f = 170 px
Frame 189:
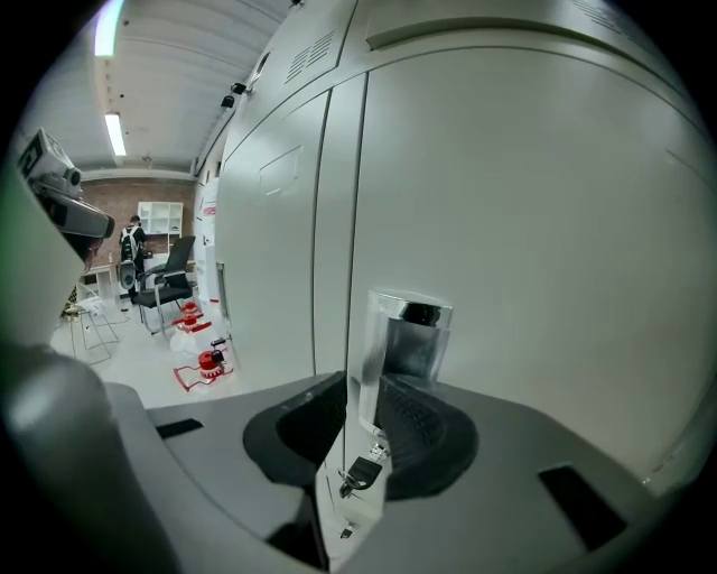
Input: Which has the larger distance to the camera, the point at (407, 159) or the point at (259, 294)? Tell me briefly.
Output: The farther one is the point at (259, 294).
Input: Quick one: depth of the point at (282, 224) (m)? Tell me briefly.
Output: Looks like 0.127 m.
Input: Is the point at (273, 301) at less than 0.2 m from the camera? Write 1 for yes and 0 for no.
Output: 1
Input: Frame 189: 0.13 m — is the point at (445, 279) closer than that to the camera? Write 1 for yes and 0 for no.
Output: 1
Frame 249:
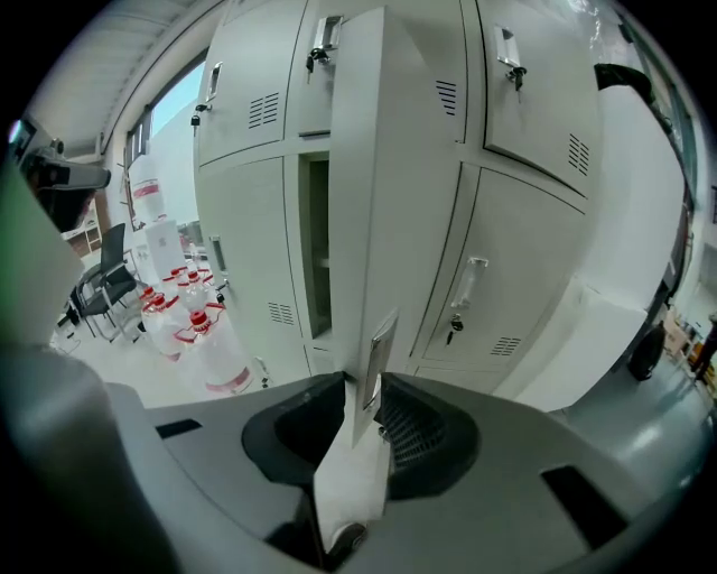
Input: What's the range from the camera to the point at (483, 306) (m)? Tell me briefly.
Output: About 0.304 m from the camera.
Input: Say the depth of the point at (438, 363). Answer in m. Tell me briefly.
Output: Estimated at 0.401 m.
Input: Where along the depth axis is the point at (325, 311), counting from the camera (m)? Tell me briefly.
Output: 0.462 m from the camera.
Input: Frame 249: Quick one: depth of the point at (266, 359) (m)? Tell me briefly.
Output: The point at (266, 359) sits about 0.551 m away.
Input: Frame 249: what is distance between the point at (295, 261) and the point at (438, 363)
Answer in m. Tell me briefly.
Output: They're about 0.429 m apart.
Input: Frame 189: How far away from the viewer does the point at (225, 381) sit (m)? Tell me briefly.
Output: Around 0.391 m.
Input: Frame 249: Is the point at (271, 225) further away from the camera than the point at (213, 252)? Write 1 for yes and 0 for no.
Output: 0
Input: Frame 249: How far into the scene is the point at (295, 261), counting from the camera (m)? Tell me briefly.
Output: Looks like 0.336 m.
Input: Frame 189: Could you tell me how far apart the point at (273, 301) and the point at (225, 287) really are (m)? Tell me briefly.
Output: Somewhere around 0.155 m.
